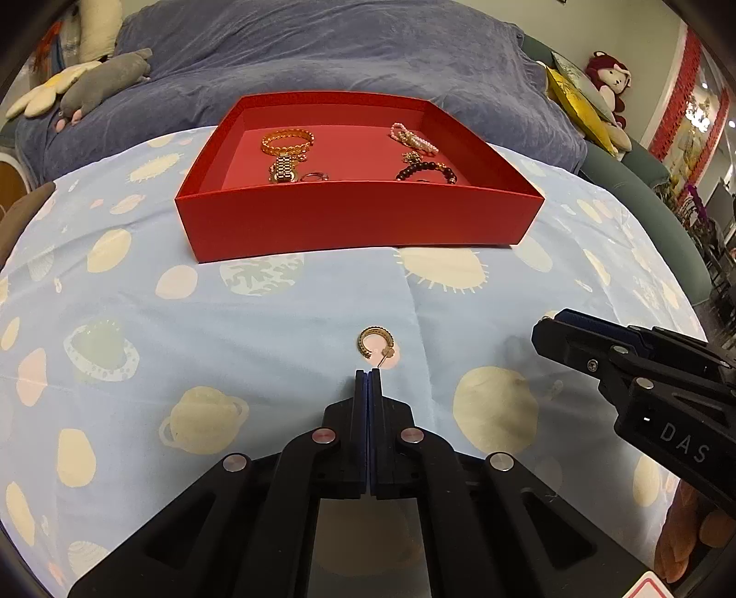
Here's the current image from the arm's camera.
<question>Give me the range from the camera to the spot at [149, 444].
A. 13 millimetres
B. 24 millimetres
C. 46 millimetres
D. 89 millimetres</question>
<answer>D</answer>
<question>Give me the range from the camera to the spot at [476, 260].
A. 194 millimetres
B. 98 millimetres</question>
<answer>A</answer>
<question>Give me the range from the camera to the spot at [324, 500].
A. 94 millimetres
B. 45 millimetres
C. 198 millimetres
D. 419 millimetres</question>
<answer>A</answer>
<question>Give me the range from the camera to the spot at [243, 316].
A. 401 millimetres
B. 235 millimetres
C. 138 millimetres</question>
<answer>C</answer>
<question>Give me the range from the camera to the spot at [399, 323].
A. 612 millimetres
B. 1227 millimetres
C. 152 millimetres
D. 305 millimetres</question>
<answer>C</answer>
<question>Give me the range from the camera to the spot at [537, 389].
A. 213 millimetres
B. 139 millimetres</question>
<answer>B</answer>
